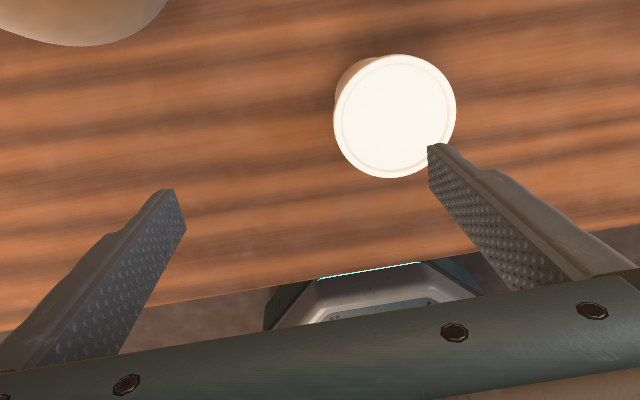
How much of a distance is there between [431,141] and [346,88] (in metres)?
0.08

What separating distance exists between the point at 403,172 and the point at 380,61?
8.9cm

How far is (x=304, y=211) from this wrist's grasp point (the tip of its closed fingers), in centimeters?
23.1

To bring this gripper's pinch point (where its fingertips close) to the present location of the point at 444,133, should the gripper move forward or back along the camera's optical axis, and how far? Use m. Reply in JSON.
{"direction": "forward", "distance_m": 0.106}

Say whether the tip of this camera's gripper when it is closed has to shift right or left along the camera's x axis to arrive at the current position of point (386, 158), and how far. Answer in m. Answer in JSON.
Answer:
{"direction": "right", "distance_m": 0.061}

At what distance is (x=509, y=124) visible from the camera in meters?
0.41

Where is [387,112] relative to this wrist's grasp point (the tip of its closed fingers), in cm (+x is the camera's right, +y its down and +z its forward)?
(6.0, -6.0, 9.7)

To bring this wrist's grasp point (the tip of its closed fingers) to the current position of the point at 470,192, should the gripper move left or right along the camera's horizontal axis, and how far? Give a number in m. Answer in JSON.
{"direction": "right", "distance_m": 0.065}

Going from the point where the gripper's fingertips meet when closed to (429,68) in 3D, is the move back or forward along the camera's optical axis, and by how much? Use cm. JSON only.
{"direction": "forward", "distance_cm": 8.4}

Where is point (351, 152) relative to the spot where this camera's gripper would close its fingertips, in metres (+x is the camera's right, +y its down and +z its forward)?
(0.033, -0.031, 0.108)

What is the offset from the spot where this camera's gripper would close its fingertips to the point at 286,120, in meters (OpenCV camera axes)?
(-0.024, -0.072, 0.187)

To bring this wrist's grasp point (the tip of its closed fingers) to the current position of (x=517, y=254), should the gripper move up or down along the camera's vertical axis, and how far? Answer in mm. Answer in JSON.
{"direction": "down", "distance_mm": 22}

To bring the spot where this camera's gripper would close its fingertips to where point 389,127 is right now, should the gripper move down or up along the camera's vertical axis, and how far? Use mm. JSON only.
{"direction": "up", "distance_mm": 50}

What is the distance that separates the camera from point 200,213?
1.415 feet

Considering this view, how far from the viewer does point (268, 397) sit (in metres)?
0.06

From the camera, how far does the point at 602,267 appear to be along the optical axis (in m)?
0.10

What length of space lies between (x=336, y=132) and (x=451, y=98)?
90mm

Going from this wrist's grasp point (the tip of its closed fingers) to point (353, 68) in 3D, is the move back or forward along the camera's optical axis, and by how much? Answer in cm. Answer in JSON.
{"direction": "forward", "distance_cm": 14.2}

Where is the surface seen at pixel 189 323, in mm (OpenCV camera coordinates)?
(-362, 342, 1116)

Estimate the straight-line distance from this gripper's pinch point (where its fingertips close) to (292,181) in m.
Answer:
0.22
